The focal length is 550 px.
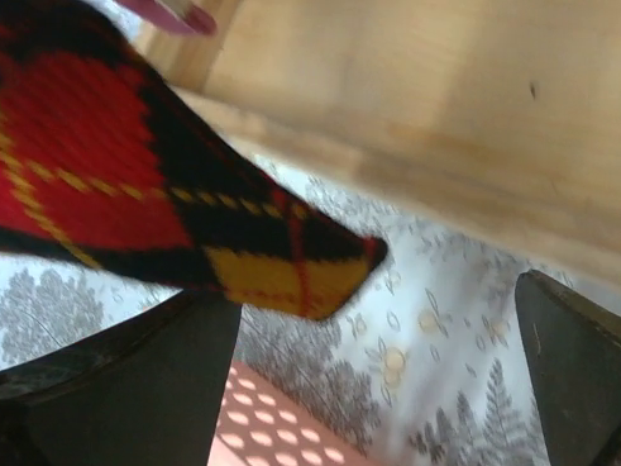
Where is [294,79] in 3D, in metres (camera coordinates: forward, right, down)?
(0.329, -0.009, -0.092)

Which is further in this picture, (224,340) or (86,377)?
(224,340)

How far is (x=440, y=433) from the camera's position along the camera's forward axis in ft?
0.74

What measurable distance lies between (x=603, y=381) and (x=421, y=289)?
0.16 metres

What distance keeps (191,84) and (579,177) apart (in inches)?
10.35

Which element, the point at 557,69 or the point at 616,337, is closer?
the point at 616,337

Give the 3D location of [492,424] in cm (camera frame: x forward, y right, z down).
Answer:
(21.4, 7.3, 7.7)

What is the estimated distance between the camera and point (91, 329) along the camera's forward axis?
403 mm

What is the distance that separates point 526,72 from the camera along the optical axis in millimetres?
232

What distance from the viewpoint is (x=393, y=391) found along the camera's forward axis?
0.24 m

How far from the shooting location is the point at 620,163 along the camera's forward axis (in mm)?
198

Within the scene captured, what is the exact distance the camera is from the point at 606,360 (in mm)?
85

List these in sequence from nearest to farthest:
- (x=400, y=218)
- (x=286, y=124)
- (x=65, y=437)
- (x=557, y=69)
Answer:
(x=65, y=437) < (x=557, y=69) < (x=400, y=218) < (x=286, y=124)

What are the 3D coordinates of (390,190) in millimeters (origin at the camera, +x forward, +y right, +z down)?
(254, 38, -20)

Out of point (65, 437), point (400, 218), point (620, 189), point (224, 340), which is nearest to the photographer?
point (65, 437)

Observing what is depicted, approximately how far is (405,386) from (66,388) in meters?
0.19

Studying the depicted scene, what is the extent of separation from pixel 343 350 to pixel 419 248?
0.203 ft

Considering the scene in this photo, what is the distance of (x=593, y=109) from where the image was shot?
0.687 ft

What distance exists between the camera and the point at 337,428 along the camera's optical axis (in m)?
0.26

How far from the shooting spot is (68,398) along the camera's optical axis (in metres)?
0.07

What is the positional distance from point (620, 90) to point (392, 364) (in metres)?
0.15

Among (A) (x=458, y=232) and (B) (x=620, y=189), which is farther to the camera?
(A) (x=458, y=232)
